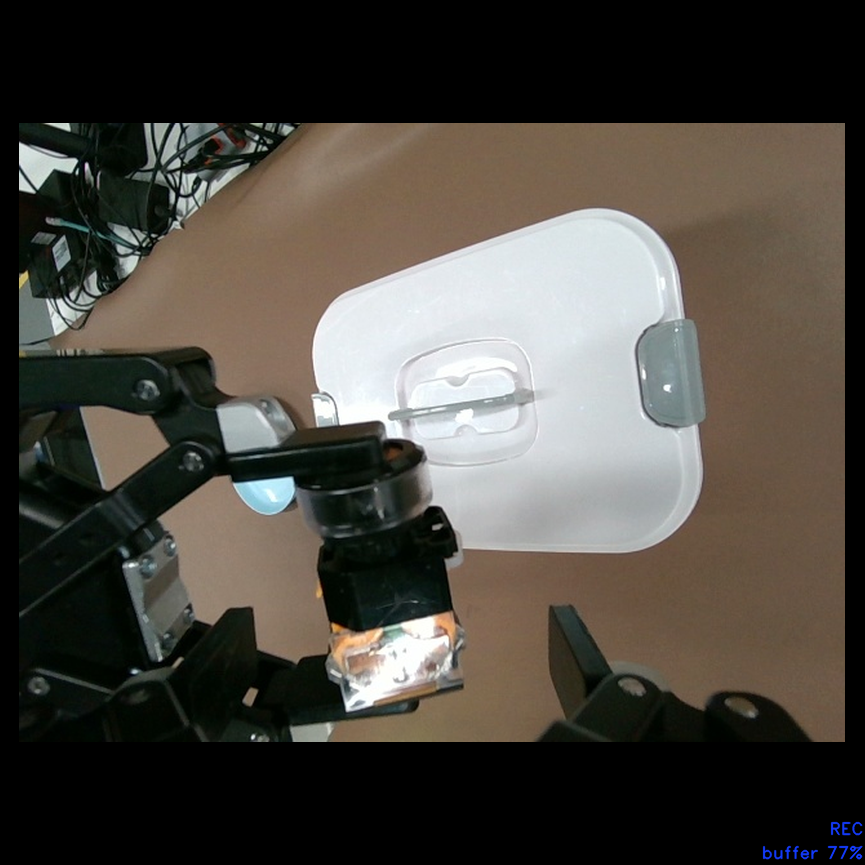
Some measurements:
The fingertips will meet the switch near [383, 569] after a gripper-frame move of 0.01 metres to the left, 0.01 metres up and 0.02 metres forward.
